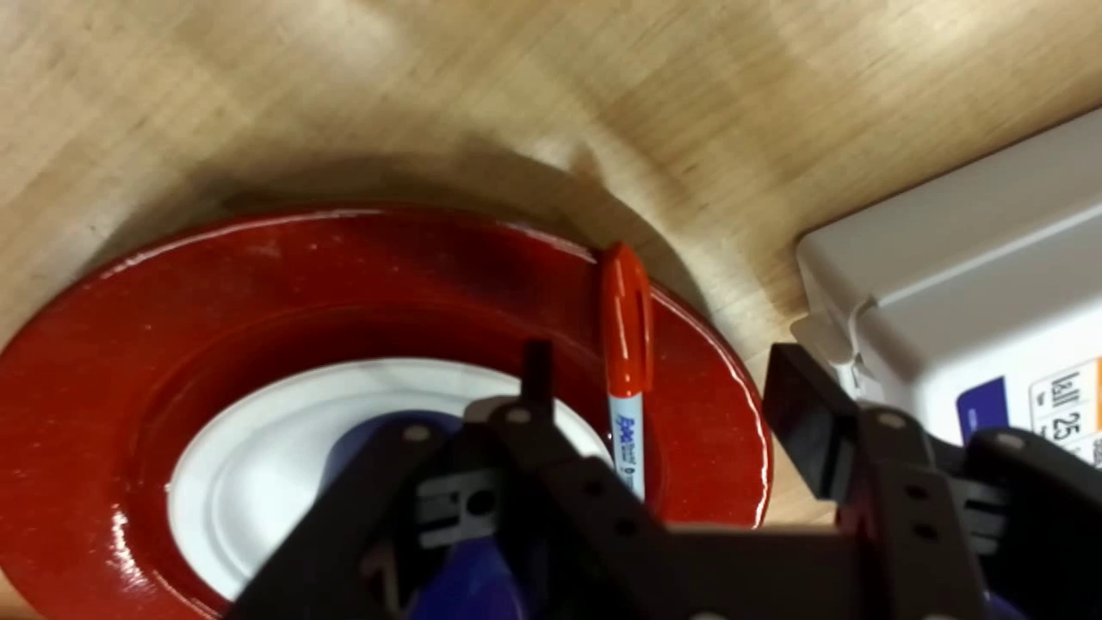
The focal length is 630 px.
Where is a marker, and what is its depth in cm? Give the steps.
Pixel: (627, 371)
Endpoints: (604, 372), (652, 370)
Size in the image = √((652 - 604)² + (372 - 370)²) = 48 px
Actual size ≈ 1.3 cm
Distance from the camera = focal length × actual size / size in the image = 630 × 1.3 / 48 = 17.1 cm
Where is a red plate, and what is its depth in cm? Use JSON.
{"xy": [362, 258], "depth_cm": 15.9}
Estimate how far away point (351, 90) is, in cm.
15.4
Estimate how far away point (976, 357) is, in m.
0.138
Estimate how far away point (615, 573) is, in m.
0.077
